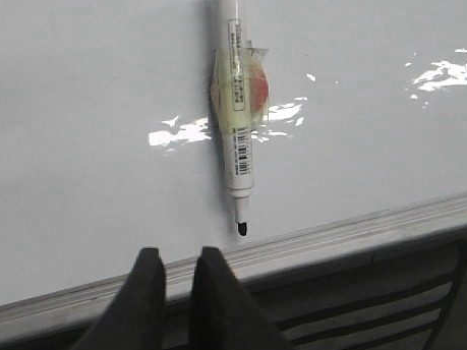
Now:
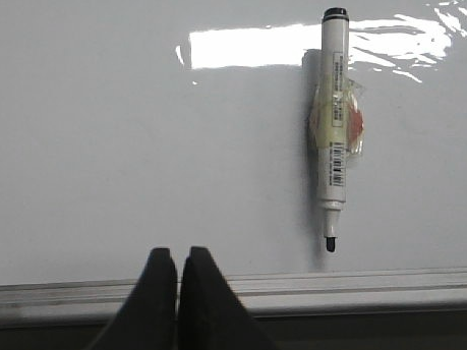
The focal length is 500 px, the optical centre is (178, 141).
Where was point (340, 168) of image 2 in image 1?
[245, 155]
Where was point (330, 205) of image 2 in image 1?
[238, 193]
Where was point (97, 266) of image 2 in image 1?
[11, 287]
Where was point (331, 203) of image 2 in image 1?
[239, 192]
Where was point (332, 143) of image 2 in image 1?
[235, 130]
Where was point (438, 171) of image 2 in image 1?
[346, 121]
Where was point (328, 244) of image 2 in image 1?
[240, 229]
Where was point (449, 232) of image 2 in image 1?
[356, 182]
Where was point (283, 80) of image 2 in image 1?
[178, 41]
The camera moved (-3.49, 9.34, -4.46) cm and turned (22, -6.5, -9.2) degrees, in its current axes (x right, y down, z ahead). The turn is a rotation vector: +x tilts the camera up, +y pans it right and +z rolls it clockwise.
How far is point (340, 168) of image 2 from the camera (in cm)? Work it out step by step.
Same point in image 1: (245, 155)
Lens distortion: small
Corrected for the turn = (245, 155) rotated by (-22, 6.5, 9.2) degrees = (294, 379)
Parallax in y = 379 - 168 = 211 px
Pixels from centre = 379 - 141 = 238 px
Depth = (focal length · move down - pixels from centre · move ahead) / parallax = (500 · 9.34 - 238 · (-4.46)) / 211 = (4670 - (-1061.48)) / 211 = 5731.48 / 211 = 27.2 cm
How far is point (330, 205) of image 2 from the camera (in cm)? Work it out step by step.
Same point in image 1: (238, 193)
Lens distortion: small
Corrected for the turn = (238, 193) rotated by (-22, 6.5, 9.2) degrees = (281, 425)
Parallax in y = 425 - 205 = 220 px
Pixels from centre = 425 - 141 = 284 px
Depth = (focal length · move down - pixels from centre · move ahead) / parallax = (500 · 9.34 - 284 · (-4.46)) / 220 = (4670 - (-1266.64)) / 220 = 5936.64 / 220 = 27.0 cm
